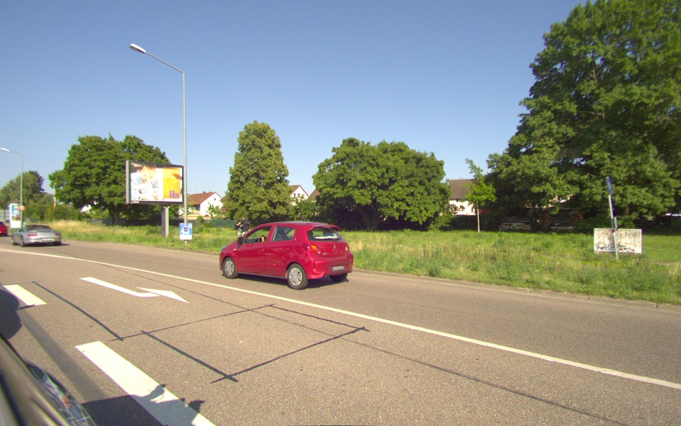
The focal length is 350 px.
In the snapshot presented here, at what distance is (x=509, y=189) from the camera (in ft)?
126

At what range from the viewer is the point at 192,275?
9999 millimetres

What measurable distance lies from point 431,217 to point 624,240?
23844 millimetres

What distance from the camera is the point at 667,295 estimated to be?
21.0ft

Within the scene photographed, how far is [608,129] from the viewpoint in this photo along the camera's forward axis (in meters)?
29.7

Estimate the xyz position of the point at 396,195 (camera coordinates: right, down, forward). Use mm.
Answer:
(6277, -1672, 36048)

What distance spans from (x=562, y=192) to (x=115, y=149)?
6472cm

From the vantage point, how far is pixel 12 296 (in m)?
6.96

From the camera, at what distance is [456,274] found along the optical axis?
8822 mm

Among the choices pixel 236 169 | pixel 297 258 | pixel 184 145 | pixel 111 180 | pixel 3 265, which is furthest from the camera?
pixel 111 180

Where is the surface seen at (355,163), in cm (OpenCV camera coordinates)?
(209, -494, 3713)

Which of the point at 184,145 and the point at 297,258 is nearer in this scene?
the point at 297,258

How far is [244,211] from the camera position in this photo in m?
47.4

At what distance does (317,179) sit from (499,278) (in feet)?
109

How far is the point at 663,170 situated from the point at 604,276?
2415 centimetres

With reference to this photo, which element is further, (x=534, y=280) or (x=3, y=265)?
(x=3, y=265)

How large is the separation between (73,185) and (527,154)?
213ft

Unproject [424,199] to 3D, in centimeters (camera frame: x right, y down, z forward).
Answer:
(934, -127, 3708)

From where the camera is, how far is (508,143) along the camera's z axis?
3395 cm

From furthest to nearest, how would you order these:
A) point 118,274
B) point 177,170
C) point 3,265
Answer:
point 177,170 > point 3,265 > point 118,274

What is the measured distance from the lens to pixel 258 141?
47.5m

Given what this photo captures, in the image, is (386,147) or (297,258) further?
(386,147)

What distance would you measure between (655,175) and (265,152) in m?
39.7
